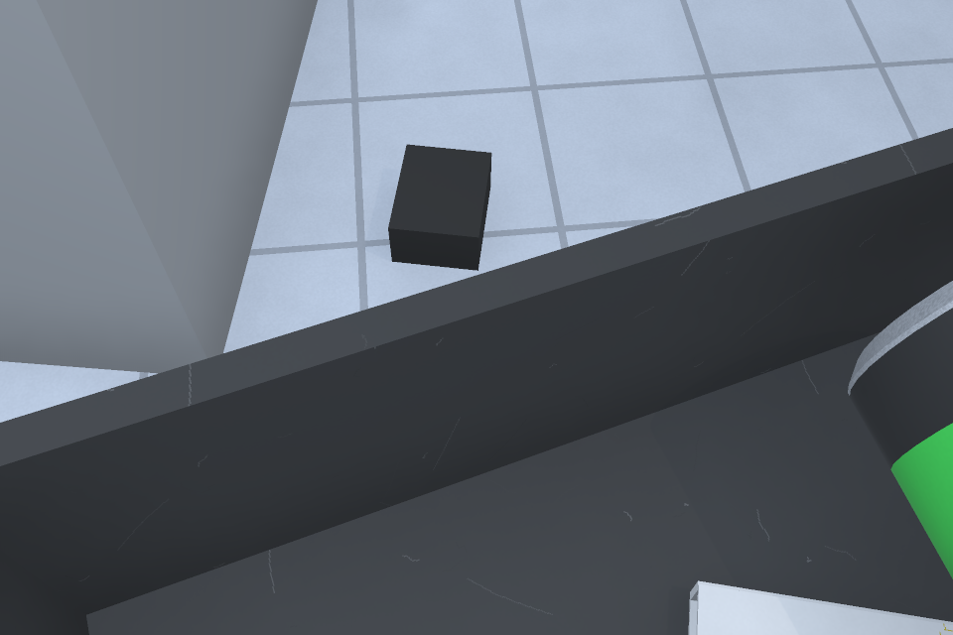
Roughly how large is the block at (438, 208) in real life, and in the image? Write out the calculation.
True span ≈ 3.4 cm
Endpoints: (433, 264), (445, 148)
Apparent span = √((445 − 433)² + (264 − 148)²) = 117 px
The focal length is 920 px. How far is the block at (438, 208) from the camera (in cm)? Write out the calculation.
Distance = focal length × true span ÷ apparent span = 920 × 3.4 ÷ 117 = 26.7 cm
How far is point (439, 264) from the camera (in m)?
0.26
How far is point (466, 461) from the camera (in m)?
0.21
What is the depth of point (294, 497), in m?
0.19
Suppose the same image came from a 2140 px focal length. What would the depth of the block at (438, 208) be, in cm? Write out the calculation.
Distance = focal length × true span ÷ apparent span = 2140 × 3.4 ÷ 117 = 62.2 cm
